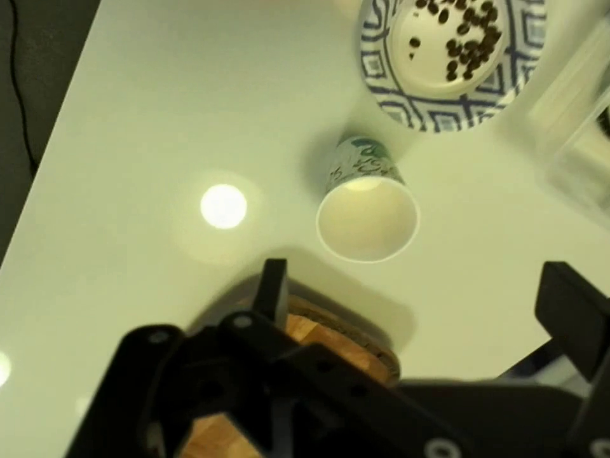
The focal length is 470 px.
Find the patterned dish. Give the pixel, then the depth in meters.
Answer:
(447, 117), 0.422 meters

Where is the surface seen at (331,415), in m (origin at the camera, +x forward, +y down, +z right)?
(0.080, 0.032, 0.005)

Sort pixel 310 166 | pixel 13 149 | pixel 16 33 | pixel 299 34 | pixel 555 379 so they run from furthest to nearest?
1. pixel 13 149
2. pixel 16 33
3. pixel 555 379
4. pixel 310 166
5. pixel 299 34

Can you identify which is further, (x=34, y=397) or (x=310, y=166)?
(x=34, y=397)

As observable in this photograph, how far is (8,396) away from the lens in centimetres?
75.2

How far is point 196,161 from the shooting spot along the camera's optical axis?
0.49 metres

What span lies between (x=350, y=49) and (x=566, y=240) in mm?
335

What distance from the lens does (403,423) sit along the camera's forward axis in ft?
0.24

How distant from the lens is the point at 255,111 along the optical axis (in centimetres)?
46.0

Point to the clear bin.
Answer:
[577, 149]

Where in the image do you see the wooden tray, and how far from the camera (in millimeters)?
(330, 332), 572 millimeters

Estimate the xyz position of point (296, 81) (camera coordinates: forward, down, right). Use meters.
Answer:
(0.441, -0.139, -0.008)

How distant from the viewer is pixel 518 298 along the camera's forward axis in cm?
58.6

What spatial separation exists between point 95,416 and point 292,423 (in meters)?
0.04

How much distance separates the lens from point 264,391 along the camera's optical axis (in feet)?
0.33

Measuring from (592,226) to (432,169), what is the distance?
0.20 meters

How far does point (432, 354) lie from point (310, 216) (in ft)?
0.95

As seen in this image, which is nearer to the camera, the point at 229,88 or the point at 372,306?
the point at 229,88

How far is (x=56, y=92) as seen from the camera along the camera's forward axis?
1.36 meters

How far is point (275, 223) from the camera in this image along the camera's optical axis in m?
0.54
